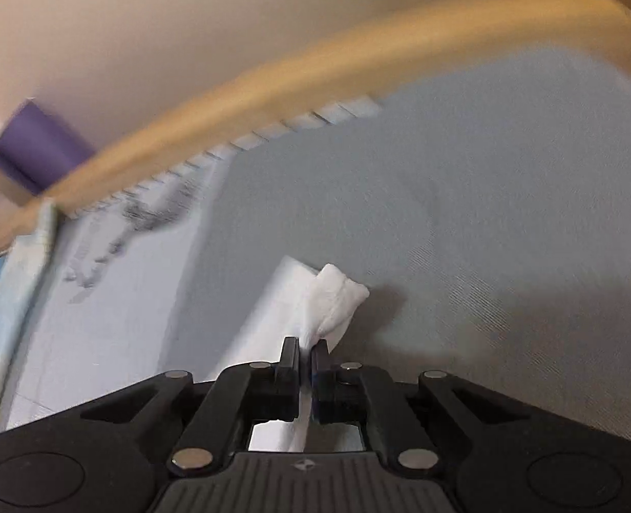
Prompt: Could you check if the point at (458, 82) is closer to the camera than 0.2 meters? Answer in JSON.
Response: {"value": false}

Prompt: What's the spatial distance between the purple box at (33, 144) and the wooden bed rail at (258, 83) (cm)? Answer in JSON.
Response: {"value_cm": 87.7}

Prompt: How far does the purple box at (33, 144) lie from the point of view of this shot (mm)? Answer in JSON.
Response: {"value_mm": 827}

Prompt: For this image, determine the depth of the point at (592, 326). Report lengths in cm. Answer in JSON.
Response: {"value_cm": 13.9}

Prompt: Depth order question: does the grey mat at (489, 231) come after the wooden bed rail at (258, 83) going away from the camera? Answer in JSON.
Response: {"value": false}

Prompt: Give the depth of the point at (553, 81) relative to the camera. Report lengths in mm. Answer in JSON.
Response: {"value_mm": 226}

